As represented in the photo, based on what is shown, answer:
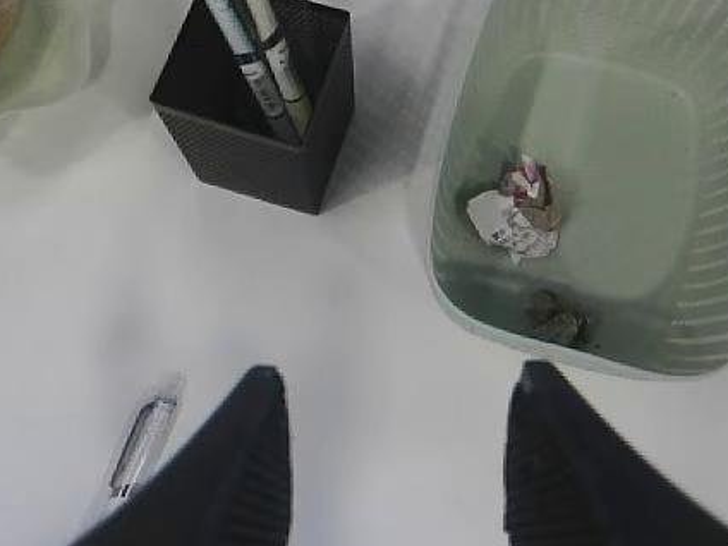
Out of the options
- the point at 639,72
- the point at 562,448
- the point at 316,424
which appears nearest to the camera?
the point at 562,448

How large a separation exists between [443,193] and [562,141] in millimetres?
106

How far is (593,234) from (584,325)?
0.056 m

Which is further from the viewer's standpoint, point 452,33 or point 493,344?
point 452,33

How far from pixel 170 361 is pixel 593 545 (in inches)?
15.65

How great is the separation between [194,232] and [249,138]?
0.114m

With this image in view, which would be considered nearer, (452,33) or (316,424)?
(316,424)

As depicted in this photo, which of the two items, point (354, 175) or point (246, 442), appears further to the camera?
point (354, 175)

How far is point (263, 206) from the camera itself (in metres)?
0.476

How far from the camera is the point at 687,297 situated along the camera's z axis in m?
0.438

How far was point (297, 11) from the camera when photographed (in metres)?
0.390

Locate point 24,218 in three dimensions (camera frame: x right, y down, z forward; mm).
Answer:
(-188, -31, 478)

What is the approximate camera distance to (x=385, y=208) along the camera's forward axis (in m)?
0.473

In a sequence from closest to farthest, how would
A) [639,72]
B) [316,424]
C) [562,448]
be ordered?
[562,448], [316,424], [639,72]

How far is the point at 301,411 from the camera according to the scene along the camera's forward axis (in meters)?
0.448

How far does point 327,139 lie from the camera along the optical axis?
42.7 cm

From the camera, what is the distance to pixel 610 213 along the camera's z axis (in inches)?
18.26

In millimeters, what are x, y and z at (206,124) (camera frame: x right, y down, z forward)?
(-70, -67, 376)

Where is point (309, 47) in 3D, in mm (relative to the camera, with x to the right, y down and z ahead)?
(-27, -112, 412)

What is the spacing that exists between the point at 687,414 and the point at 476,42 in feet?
0.727

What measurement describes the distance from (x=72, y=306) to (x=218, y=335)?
0.080m

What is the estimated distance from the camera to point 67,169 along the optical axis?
1.590 feet

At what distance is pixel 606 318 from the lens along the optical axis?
451mm
